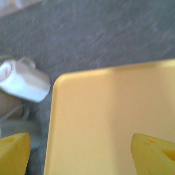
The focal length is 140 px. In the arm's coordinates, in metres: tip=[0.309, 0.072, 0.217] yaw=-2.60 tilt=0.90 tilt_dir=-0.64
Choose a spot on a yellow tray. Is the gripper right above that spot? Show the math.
Yellow tray: at (119, 116)
Going straight down, the gripper lands at: (127, 139)
Gap right in the image ≈ -0.011 m
Gap up in the image ≈ 0.043 m
Image right, in the arm's axes = (cos(yaw), sin(yaw)) = (cos(-2.60), sin(-2.60)) = (-0.857, -0.516)
Image up, in the arm's axes = (-sin(yaw), cos(yaw)) = (0.516, -0.857)
Move = gap right × image right + gap up × image up = -0.011 × (-0.857, -0.516) + 0.043 × (0.516, -0.857) = (0.032, -0.031) m
New position = tip + move = (0.309, 0.072) + (0.032, -0.031) = (0.341, 0.041) m
Length of the move = √(0.032² + (-0.031)²) = 0.045 m
Lined up (within 0.02 m)? 0.045 ≥ 0.02, so no
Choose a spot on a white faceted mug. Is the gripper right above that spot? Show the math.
White faceted mug: at (22, 82)
Going straight down, the gripper lands at: (127, 139)
Gap right in the image ≈ -0.192 m
Gap up in the image ≈ 0.115 m
Image right, in the arm's axes = (cos(yaw), sin(yaw)) = (cos(-2.60), sin(-2.60)) = (-0.857, -0.516)
Image up, in the arm's axes = (-sin(yaw), cos(yaw)) = (0.516, -0.857)
Move = gap right × image right + gap up × image up = -0.192 × (-0.857, -0.516) + 0.115 × (0.516, -0.857) = (0.224, 0.001) m
New position = tip + move = (0.309, 0.072) + (0.224, 0.001) = (0.533, 0.073) m
Length of the move = √(0.224² + 0.001²) = 0.224 m
Lined up (within 0.02 m)? 0.224 ≥ 0.02, so no
